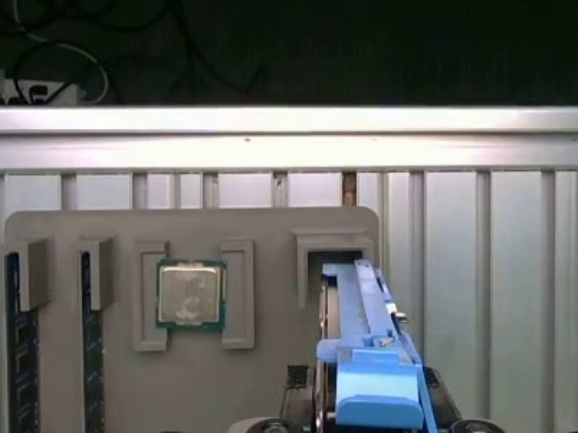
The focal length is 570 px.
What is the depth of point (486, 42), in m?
1.19
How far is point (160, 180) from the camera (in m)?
0.32
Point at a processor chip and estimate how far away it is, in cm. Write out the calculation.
Pixel: (191, 285)
Edges: (157, 294), (223, 294)
Size in pixels = 223 - 157 = 66 px
Actual size ≈ 3.5 cm
Distance from the camera = focal length · actual size / size in pixels = 570 · 3.5 / 66 = 30.2 cm
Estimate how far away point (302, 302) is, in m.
0.31
